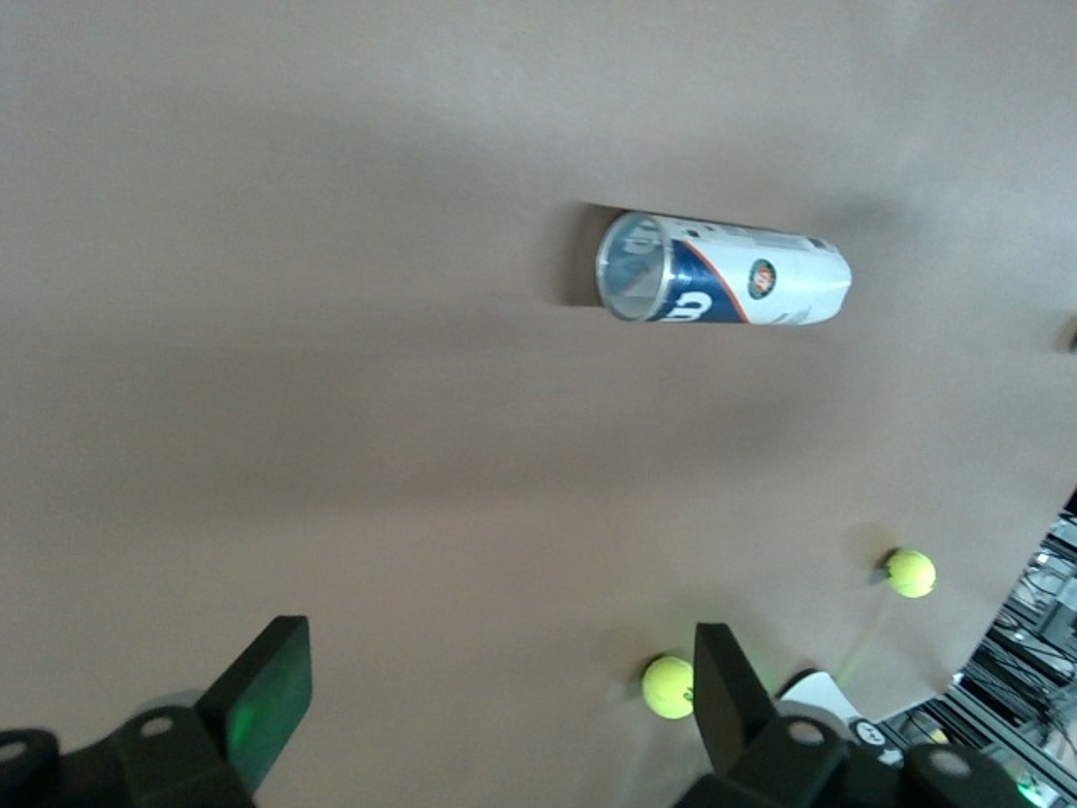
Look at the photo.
I need the width of the can.
Answer:
7.0 centimeters
